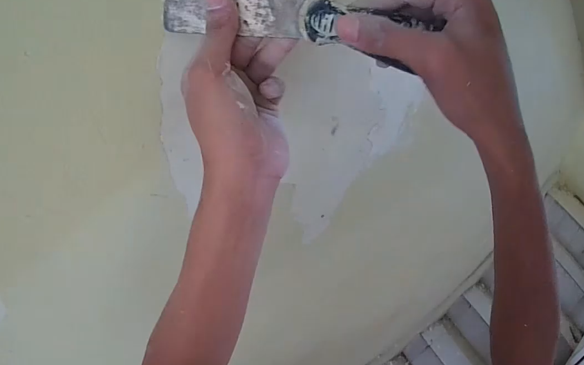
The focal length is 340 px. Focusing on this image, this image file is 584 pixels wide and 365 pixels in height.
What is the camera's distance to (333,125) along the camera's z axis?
0.35 metres

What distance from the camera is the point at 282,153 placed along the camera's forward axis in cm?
21.8

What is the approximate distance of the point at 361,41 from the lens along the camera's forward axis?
0.17m

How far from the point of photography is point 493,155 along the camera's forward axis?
0.16 metres

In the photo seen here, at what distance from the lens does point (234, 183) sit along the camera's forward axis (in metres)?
0.20

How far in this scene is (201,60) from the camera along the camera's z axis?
0.18 meters

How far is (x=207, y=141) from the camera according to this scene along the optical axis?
192 mm

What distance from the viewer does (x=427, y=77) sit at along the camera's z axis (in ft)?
0.50
